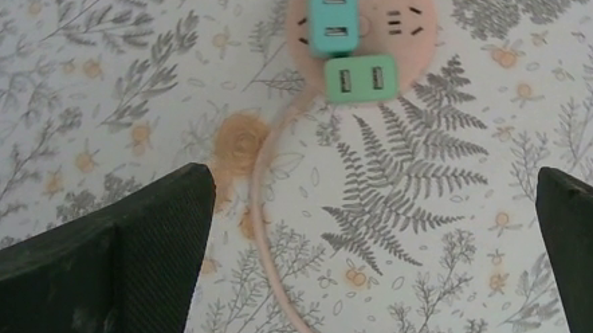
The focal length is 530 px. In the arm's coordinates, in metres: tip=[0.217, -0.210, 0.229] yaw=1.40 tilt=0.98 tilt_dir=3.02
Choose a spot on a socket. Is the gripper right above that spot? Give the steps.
Socket: at (400, 22)
Going straight down, the gripper lands at: (400, 171)
Offset right in the image ~ 0.001 m
Offset up in the image ~ 0.098 m
Image right, in the arm's axes = (cos(yaw), sin(yaw)) = (cos(1.40), sin(1.40)) = (0.170, 0.985)
Image up, in the arm's axes = (-sin(yaw), cos(yaw)) = (-0.985, 0.170)
Move = offset right * image right + offset up * image up = 0.001 * (0.170, 0.985) + 0.098 * (-0.985, 0.170) = (-0.096, 0.018) m
New position = tip + move = (0.217, -0.210) + (-0.096, 0.018) = (0.121, -0.192) m
Distance to move = sqrt((-0.096)**2 + 0.018**2) = 0.098 m
Lined up (within 0.02 m)? 0.098 >= 0.02, so no
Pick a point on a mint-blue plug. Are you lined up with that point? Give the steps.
Mint-blue plug: at (333, 15)
Going straight down, the gripper lands at: (400, 171)
Offset right in the image ~ -0.034 m
Offset up in the image ~ 0.087 m
Image right, in the arm's axes = (cos(yaw), sin(yaw)) = (cos(1.40), sin(1.40)) = (0.170, 0.985)
Image up, in the arm's axes = (-sin(yaw), cos(yaw)) = (-0.985, 0.170)
Move = offset right * image right + offset up * image up = -0.034 * (0.170, 0.985) + 0.087 * (-0.985, 0.170) = (-0.091, -0.019) m
New position = tip + move = (0.217, -0.210) + (-0.091, -0.019) = (0.126, -0.229) m
Distance to move = sqrt((-0.091)**2 + (-0.019)**2) = 0.093 m
Lined up (within 0.02 m)? 0.093 >= 0.02, so no
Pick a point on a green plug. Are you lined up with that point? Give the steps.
Green plug: at (360, 78)
Going straight down, the gripper lands at: (400, 171)
Offset right in the image ~ -0.019 m
Offset up in the image ~ 0.052 m
Image right, in the arm's axes = (cos(yaw), sin(yaw)) = (cos(1.40), sin(1.40)) = (0.170, 0.985)
Image up, in the arm's axes = (-sin(yaw), cos(yaw)) = (-0.985, 0.170)
Move = offset right * image right + offset up * image up = -0.019 * (0.170, 0.985) + 0.052 * (-0.985, 0.170) = (-0.054, -0.010) m
New position = tip + move = (0.217, -0.210) + (-0.054, -0.010) = (0.163, -0.220) m
Distance to move = sqrt((-0.054)**2 + (-0.010)**2) = 0.055 m
Lined up (within 0.02 m)? 0.055 >= 0.02, so no
